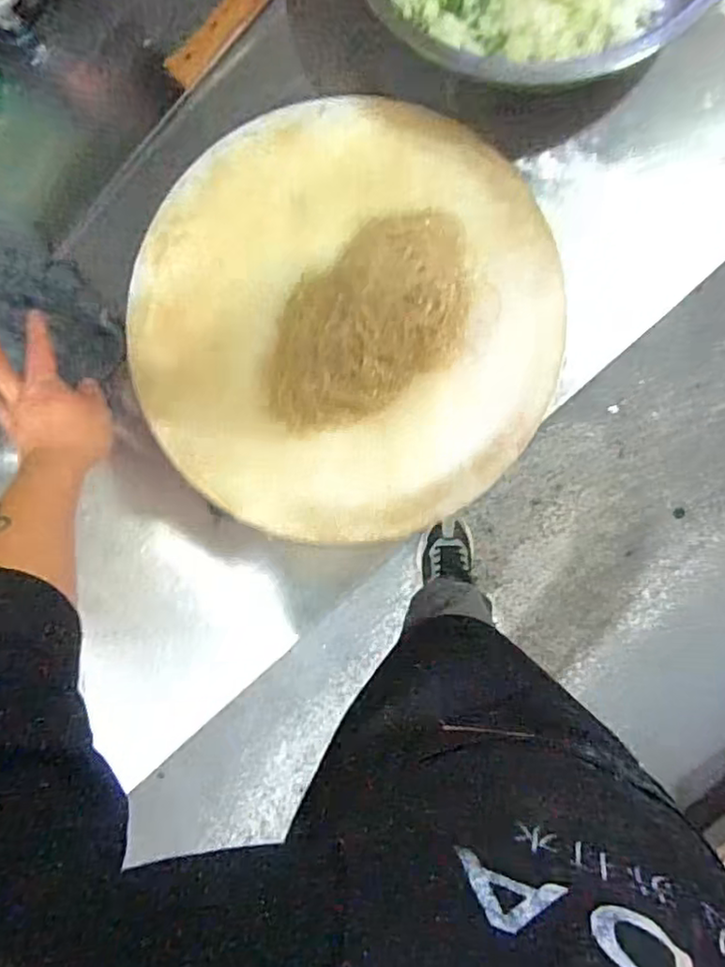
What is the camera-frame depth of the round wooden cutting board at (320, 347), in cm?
59.7
